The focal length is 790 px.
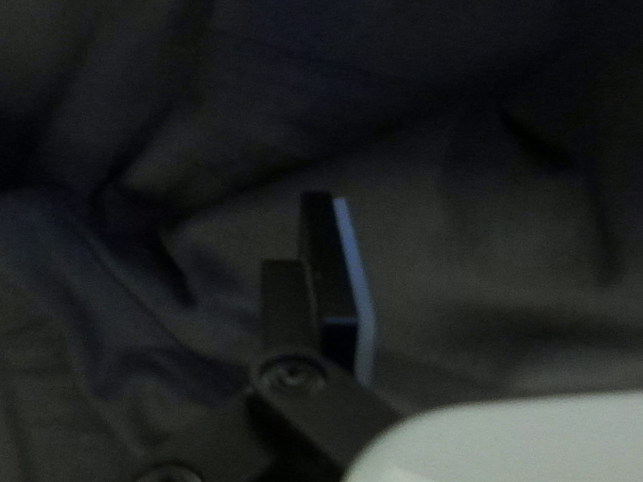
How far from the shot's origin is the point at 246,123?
230 mm

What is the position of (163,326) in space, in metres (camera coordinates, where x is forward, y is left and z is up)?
(0.233, 0.047, -0.025)

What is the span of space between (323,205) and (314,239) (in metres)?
0.010

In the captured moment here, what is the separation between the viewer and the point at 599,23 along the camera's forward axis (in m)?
0.210

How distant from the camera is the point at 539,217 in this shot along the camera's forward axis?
20.9 cm

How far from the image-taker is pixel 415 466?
7.3 centimetres

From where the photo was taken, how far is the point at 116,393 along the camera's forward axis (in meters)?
0.242

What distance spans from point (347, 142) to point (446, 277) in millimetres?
47

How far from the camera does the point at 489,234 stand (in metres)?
0.211

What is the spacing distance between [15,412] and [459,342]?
0.471 ft

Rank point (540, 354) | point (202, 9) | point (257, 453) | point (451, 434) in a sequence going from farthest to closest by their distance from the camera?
point (202, 9)
point (540, 354)
point (257, 453)
point (451, 434)

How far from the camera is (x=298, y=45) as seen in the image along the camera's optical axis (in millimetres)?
225

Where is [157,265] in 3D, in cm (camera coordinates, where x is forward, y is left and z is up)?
(23.1, 4.9, -0.7)

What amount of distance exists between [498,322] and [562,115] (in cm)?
5.6

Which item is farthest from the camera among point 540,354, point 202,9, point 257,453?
point 202,9

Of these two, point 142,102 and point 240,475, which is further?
point 142,102

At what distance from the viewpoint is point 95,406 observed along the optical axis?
24.5 cm

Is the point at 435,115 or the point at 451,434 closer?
the point at 451,434

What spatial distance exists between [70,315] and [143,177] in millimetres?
49

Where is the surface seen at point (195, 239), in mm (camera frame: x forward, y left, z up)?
(224, 36, 1)

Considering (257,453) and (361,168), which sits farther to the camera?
(361,168)

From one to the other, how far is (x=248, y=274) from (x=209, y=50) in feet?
0.219

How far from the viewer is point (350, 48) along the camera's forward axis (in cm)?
22.3
